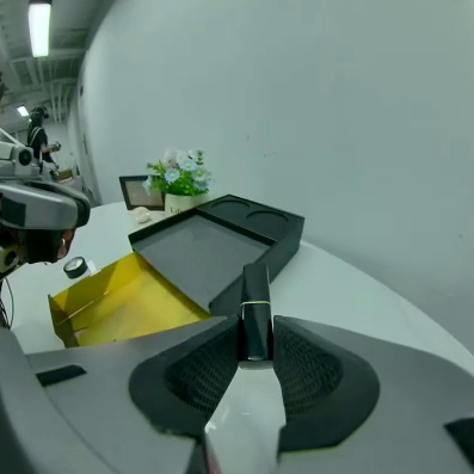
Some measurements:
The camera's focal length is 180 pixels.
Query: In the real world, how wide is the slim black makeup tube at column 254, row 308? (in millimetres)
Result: approx. 21 millimetres
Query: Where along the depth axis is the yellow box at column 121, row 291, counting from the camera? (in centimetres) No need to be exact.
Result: approx. 25 centimetres
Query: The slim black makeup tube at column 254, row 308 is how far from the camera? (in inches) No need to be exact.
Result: approx. 5 inches
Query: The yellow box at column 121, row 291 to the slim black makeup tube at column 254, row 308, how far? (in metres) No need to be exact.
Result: approx. 0.26 metres
